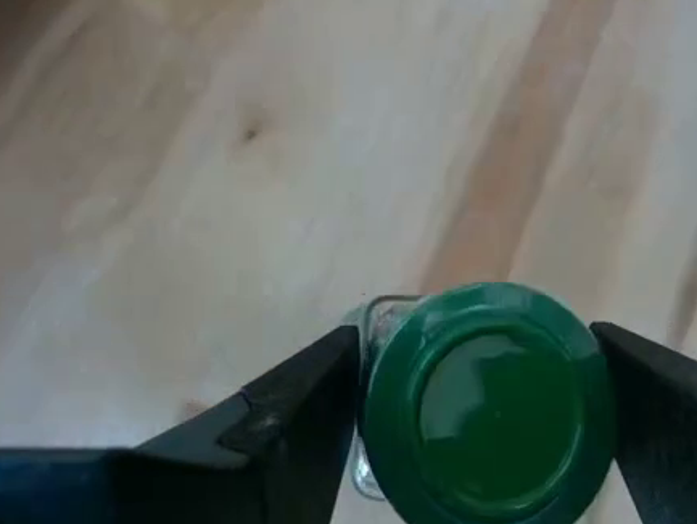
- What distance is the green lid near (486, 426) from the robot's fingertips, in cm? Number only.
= 2.8
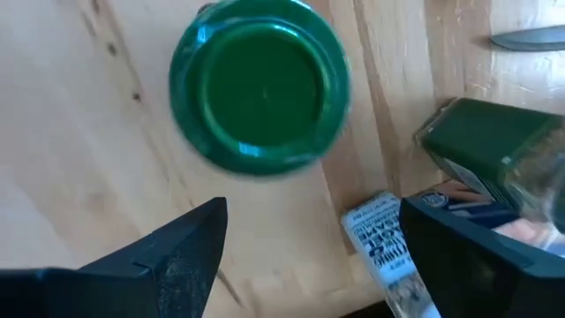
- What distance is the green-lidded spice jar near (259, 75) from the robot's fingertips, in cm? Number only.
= 5.9
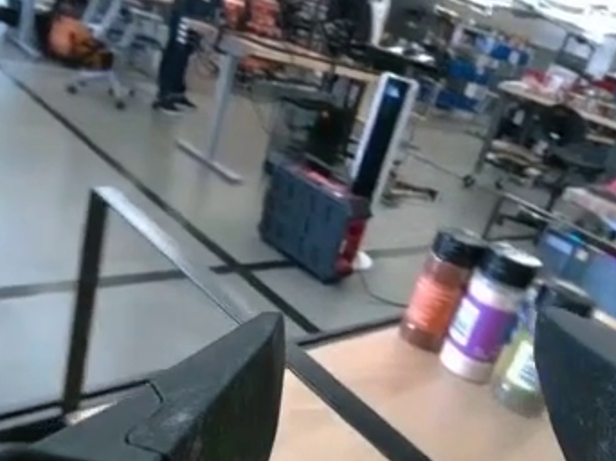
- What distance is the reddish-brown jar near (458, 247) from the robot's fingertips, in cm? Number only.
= 37.9
